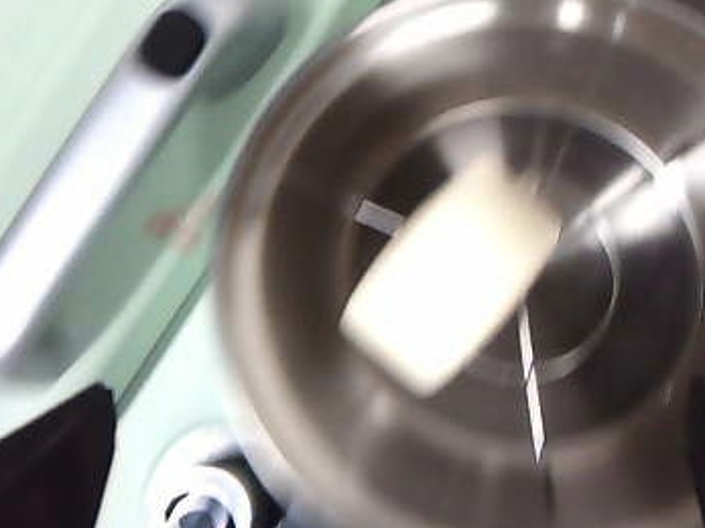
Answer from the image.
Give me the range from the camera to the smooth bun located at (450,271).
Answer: 23.1 cm.
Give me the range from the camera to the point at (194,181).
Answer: 28.2 cm.
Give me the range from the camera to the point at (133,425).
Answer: 32.4 cm.
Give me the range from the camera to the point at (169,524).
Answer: 30.4 cm.
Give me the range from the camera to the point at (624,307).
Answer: 24.8 cm.
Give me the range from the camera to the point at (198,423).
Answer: 32.0 cm.
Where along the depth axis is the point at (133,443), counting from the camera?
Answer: 32.4 cm.
